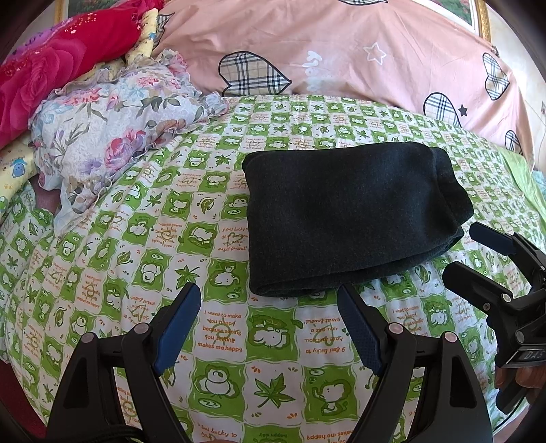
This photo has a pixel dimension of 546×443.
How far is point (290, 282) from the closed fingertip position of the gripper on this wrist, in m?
0.015

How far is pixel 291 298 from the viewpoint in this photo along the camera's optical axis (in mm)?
165

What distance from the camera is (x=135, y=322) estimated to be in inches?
5.59

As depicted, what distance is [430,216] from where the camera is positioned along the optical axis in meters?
0.155

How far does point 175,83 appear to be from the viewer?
0.369m

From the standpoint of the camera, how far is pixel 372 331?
0.228 ft

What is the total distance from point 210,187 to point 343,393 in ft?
0.864

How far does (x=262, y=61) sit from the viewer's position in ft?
1.236

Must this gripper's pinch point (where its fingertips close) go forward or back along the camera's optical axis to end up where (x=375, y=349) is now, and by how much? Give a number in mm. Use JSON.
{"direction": "back", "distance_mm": 70}

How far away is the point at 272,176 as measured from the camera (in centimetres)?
18.3

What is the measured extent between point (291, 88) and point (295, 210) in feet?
1.342

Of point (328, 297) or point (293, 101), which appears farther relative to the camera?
point (293, 101)

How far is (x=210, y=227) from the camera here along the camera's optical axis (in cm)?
22.1

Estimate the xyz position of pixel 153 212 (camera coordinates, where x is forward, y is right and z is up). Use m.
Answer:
(0.232, -0.142, 0.021)

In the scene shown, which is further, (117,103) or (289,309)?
(117,103)

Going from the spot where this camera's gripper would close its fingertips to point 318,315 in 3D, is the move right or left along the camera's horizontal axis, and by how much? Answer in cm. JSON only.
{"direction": "right", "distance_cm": 4.0}

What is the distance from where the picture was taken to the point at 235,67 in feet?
1.314

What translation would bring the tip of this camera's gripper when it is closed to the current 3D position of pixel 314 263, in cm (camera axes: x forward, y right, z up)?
(0.4, 3.0, 1.2)

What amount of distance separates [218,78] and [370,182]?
0.491 metres

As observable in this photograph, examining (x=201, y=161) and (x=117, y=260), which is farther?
(x=201, y=161)

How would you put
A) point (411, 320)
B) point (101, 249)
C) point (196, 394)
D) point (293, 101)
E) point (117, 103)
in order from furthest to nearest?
1. point (293, 101)
2. point (117, 103)
3. point (101, 249)
4. point (411, 320)
5. point (196, 394)

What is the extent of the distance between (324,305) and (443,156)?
0.214 m

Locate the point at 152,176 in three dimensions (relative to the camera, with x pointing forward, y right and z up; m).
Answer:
(0.269, -0.172, 0.077)

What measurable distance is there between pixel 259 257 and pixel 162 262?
0.365ft

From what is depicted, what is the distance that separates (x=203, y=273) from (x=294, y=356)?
0.353ft

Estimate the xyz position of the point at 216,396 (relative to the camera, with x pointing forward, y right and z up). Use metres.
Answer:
(0.107, -0.036, -0.115)

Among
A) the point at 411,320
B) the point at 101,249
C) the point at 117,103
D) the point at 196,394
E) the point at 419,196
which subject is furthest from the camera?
the point at 117,103
